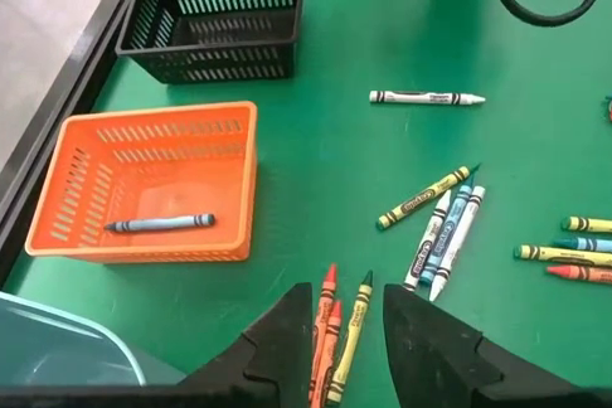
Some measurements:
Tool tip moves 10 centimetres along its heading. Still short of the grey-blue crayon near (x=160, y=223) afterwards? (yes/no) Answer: Yes
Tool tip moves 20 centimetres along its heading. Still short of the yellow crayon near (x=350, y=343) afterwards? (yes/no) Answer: No
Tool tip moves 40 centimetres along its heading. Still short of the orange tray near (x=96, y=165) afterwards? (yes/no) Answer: No
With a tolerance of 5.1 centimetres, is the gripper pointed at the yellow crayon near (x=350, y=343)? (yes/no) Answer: No
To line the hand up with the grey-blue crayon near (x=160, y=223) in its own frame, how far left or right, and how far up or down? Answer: 130 millimetres to the left and 48 millimetres down
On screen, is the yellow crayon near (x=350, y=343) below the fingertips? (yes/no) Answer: Yes
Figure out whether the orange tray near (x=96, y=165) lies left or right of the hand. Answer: Left
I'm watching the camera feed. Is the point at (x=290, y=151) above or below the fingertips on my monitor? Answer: Above
